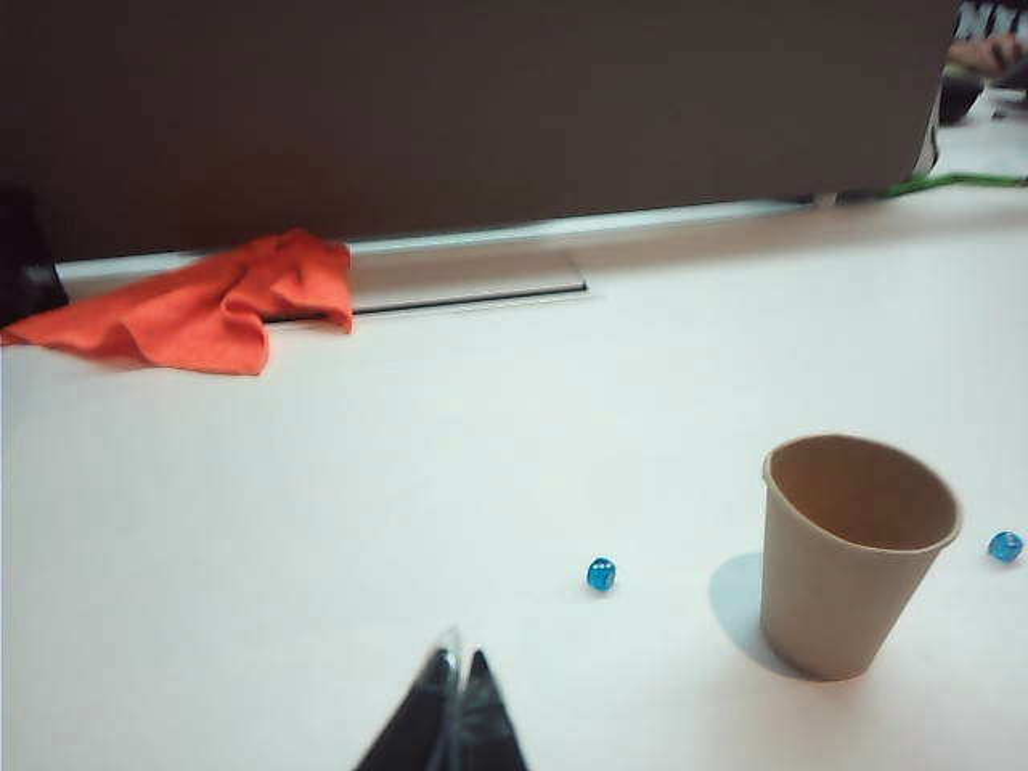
How long is the paper cup at (852, 554), measured along its longest visible side?
a) 10.8 centimeters
b) 6.0 centimeters
a
What's the z-distance of the paper cup at (852, 554) from the camera?
a) 27.8 centimeters
b) 19.2 centimeters
a
